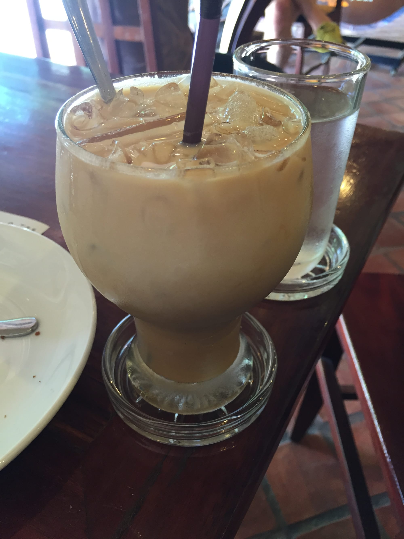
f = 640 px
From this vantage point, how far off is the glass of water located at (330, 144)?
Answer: Estimated at 32.8 centimeters.
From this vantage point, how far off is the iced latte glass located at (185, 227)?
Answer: Estimated at 22.0 centimeters.
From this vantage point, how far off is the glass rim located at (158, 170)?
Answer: Estimated at 21.4 centimeters.
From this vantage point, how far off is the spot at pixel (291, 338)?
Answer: Estimated at 31.9 centimeters.
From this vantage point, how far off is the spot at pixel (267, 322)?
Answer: Estimated at 32.8 centimeters.
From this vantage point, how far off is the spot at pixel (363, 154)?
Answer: Estimated at 47.9 centimeters.
